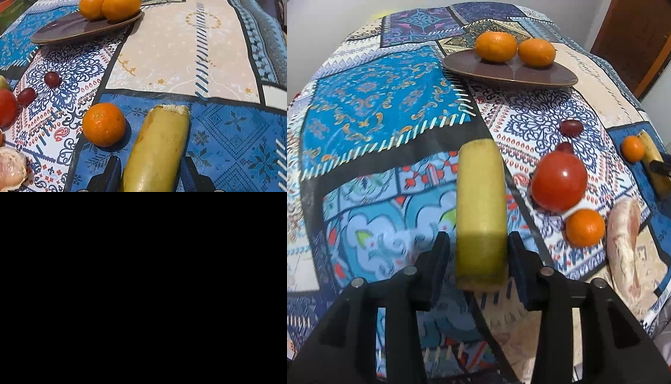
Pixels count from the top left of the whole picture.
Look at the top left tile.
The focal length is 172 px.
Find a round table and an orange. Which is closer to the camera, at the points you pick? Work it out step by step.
Round table: pixel (210, 53), depth ≈ 18.3 cm
Orange: pixel (104, 124), depth ≈ 13.0 cm
Compare the depths: 13.0 < 18.3
Answer: orange
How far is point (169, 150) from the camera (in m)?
0.11
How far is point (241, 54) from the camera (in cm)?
18.0
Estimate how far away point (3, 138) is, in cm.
15.9
